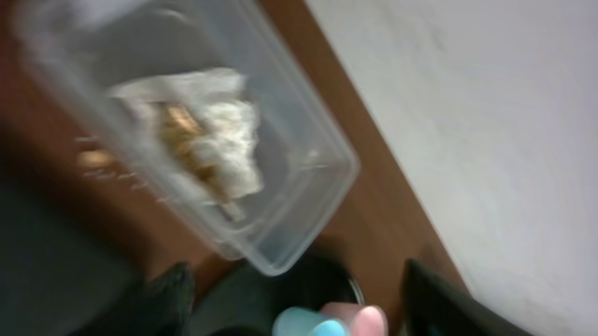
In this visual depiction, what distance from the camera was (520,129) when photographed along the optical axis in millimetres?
432

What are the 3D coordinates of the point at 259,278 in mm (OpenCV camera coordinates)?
(-58, 155, 427)

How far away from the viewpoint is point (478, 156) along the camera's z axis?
0.505m

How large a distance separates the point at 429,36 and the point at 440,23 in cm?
2.3

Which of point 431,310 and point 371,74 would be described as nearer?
point 431,310

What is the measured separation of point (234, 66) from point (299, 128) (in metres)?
0.121

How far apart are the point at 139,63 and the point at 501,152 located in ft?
1.730

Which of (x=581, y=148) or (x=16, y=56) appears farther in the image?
(x=581, y=148)

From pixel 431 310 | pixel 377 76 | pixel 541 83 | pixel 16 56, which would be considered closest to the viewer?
pixel 431 310

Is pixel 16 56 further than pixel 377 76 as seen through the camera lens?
No

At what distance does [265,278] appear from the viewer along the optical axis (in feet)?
1.422

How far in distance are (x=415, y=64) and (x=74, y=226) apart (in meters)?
0.486

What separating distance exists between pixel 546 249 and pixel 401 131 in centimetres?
34.9

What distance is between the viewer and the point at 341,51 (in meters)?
0.526

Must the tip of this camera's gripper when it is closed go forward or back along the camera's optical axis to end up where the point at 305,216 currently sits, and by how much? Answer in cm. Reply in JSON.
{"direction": "forward", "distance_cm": 29.3}

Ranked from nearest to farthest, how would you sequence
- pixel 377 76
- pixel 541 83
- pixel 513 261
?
pixel 541 83, pixel 377 76, pixel 513 261

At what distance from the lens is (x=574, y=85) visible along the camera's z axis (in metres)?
0.358

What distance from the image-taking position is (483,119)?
0.455 m

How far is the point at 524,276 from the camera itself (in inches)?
25.47

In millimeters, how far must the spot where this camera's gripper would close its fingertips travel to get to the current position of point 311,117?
307

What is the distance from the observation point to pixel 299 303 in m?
0.467

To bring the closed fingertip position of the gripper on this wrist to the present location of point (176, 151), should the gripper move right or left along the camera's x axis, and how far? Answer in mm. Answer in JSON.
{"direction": "left", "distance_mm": 141}

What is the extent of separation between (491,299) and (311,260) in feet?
1.985

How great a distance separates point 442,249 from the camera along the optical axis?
73.0 cm

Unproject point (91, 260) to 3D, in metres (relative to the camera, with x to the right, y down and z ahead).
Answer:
(-0.218, 0.096, 0.313)

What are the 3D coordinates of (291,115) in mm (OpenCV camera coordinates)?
(-12, -74, 418)

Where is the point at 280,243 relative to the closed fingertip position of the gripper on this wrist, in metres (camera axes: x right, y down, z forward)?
(-0.023, 0.057, 0.276)
